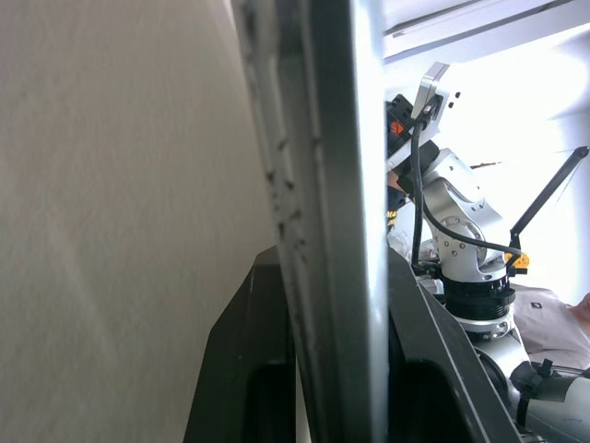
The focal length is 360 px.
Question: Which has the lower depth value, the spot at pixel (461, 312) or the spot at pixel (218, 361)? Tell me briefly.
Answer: The spot at pixel (218, 361) is closer to the camera.

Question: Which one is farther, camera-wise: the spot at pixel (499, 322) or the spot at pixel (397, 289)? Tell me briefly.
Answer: The spot at pixel (499, 322), it's more distant.

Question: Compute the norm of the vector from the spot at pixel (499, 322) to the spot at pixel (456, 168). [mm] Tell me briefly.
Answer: approx 151 millimeters

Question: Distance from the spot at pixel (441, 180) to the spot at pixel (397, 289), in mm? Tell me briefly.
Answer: About 270 millimeters, straight-line.

